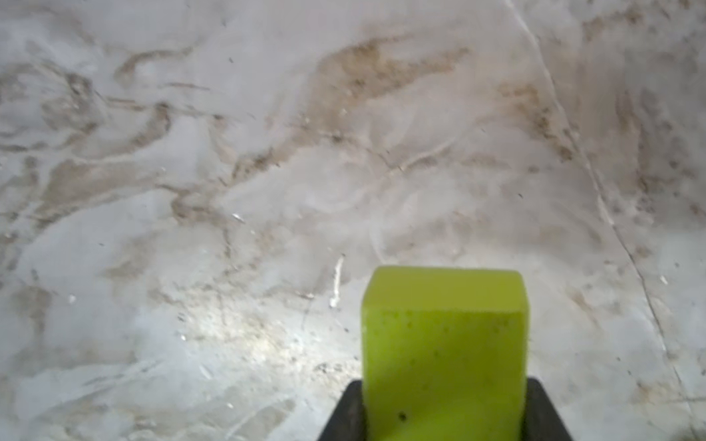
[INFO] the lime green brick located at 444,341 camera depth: 7.8 centimeters
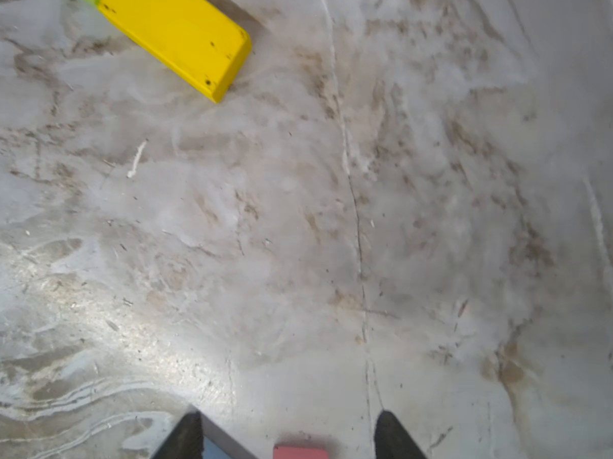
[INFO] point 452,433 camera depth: 18.3 centimeters
